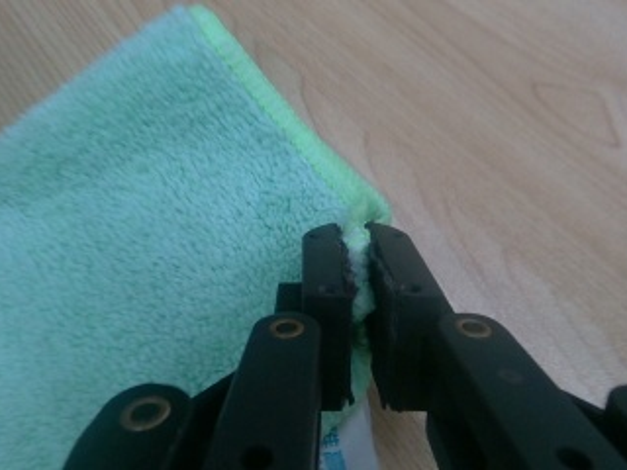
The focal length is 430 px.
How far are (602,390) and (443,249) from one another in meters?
0.051

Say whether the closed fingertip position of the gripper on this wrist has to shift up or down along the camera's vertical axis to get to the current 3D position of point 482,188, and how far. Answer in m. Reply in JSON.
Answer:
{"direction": "up", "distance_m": 0.020}

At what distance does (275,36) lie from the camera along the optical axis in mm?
149

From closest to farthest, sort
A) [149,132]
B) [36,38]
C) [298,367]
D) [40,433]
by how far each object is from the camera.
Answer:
1. [298,367]
2. [40,433]
3. [149,132]
4. [36,38]

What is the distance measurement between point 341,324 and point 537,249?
0.240 ft

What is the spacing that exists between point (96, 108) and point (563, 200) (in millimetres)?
131

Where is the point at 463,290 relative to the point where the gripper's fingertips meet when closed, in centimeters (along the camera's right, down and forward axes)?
(3.1, 0.9, 0.3)

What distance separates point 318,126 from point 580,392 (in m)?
0.103

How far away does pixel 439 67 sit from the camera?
0.140 m

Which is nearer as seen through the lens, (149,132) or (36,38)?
(149,132)

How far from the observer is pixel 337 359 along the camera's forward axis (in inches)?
2.91

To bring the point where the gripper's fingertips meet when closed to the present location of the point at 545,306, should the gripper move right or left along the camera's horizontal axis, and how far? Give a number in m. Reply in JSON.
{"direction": "right", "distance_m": 0.052}

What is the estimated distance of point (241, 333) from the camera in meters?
0.094

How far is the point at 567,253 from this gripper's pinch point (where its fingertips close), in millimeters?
61

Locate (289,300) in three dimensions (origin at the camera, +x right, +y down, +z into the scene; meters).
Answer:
(-0.005, 0.013, 0.082)

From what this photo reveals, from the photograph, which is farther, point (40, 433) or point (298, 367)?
point (40, 433)

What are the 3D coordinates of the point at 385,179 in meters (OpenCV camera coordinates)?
(0.021, -0.017, 0.128)

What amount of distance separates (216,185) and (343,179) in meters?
0.031

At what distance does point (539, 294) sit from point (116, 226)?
0.359 feet

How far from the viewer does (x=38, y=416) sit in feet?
0.297

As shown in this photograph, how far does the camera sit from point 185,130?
0.362 ft

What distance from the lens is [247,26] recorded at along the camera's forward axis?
15.1 centimetres

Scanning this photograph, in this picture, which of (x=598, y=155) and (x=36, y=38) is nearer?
(x=598, y=155)

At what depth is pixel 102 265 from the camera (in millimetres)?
99

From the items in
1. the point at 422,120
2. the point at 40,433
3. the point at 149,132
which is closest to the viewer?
the point at 40,433

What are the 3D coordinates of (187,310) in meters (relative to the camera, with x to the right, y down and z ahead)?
(-0.028, 0.017, 0.095)

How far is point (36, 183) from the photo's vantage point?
107mm
